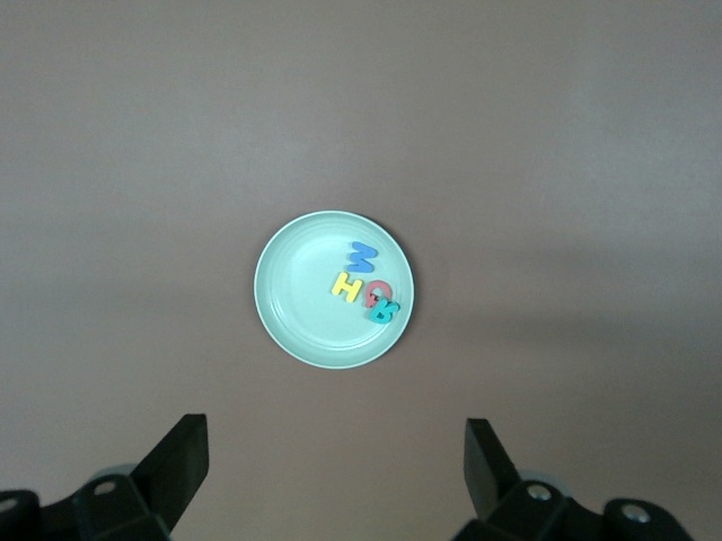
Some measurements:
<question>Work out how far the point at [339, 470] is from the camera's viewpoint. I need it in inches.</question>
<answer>24.0 in</answer>
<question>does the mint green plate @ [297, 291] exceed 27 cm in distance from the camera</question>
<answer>yes</answer>
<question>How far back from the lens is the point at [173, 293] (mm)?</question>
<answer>588 mm</answer>
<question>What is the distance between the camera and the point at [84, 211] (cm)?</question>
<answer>58.0 cm</answer>
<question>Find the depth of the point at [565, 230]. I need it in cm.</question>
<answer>52.5 cm</answer>
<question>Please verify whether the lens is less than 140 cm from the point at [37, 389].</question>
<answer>yes</answer>
